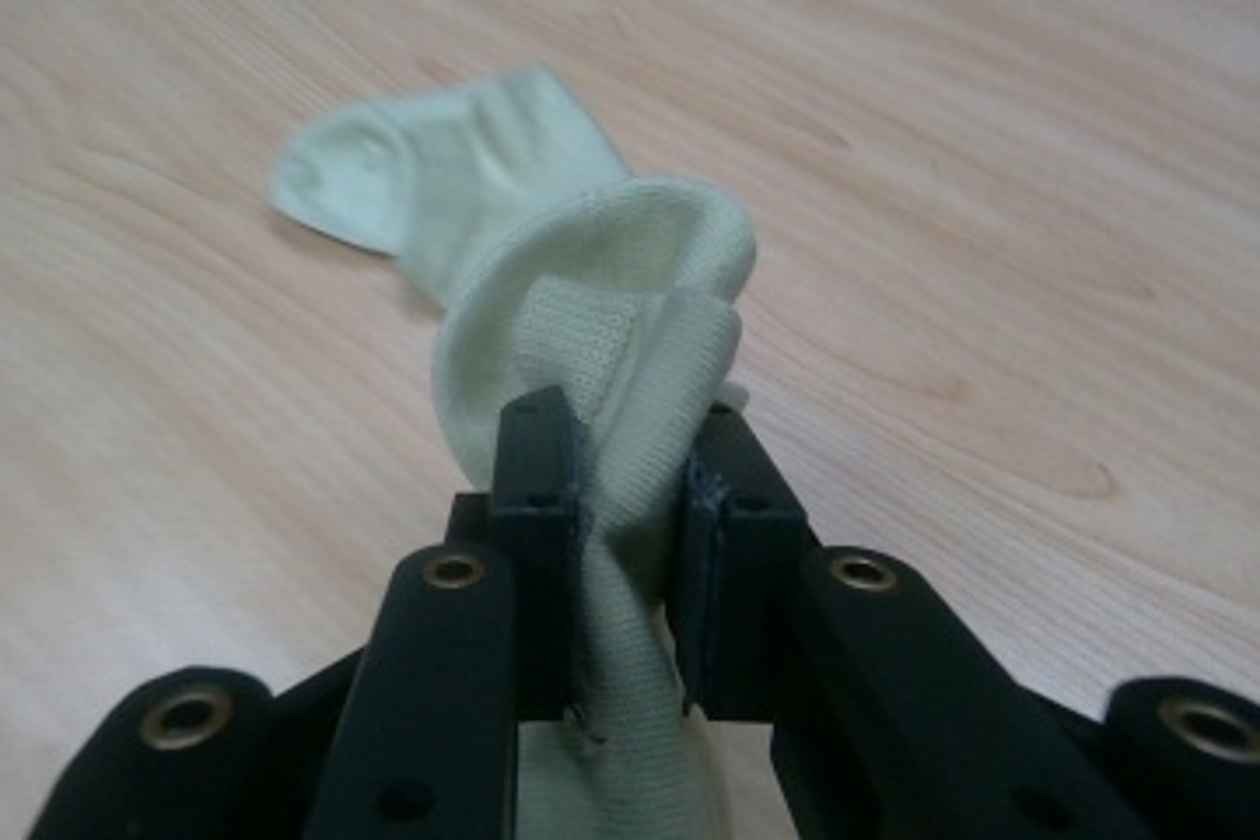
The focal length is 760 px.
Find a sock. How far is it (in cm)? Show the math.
Position in the image: (418, 173)
Opposite edges: (341, 239), (561, 84)
Size in the image = √((561 - 341)² + (239 - 84)²) = 269 px
Real size ≈ 9.2 cm
Depth = focal length · real size / size in the image = 760 · 9.2 / 269 = 26.0 cm
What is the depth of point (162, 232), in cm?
25.3
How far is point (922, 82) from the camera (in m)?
0.26
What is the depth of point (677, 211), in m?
0.11
